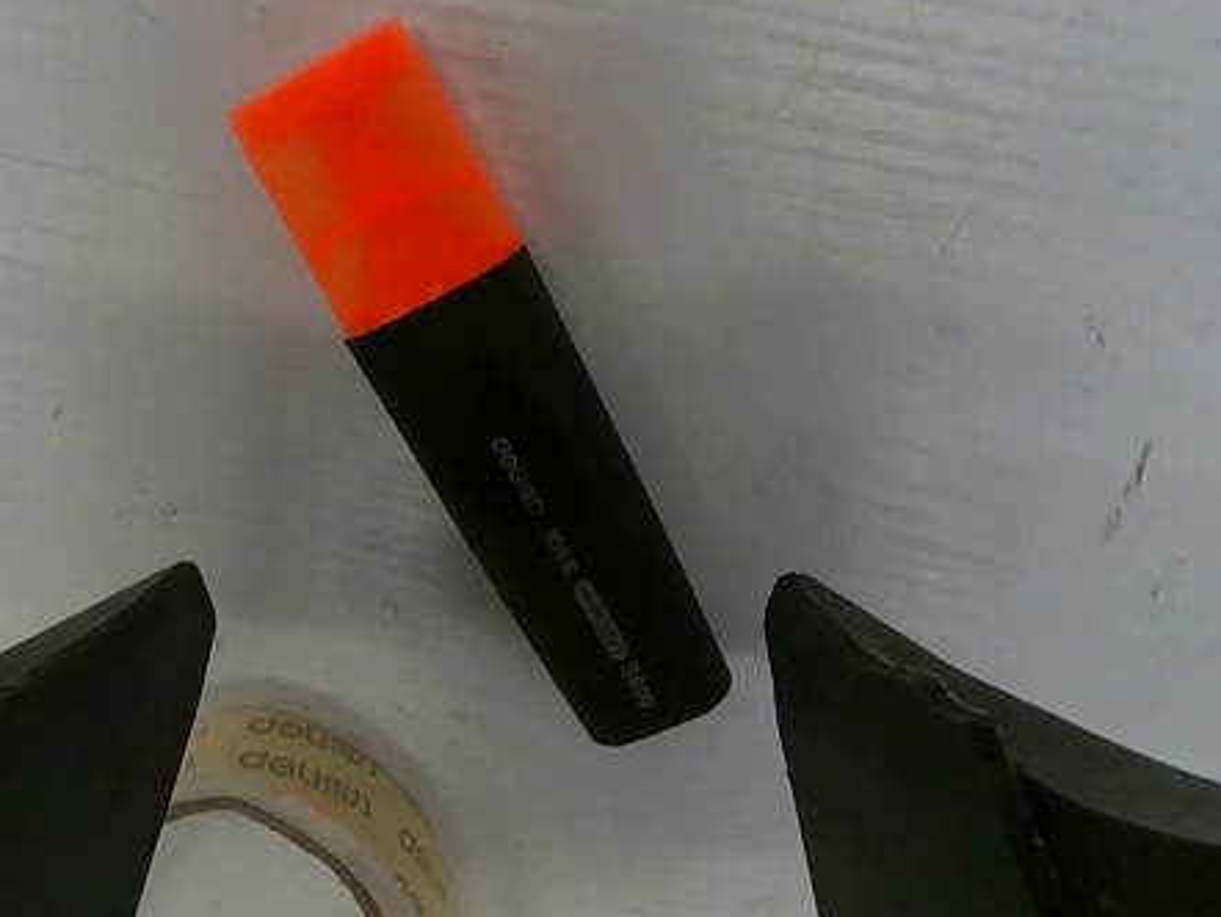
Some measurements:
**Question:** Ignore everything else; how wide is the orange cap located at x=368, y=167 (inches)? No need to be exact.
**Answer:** around 1 in

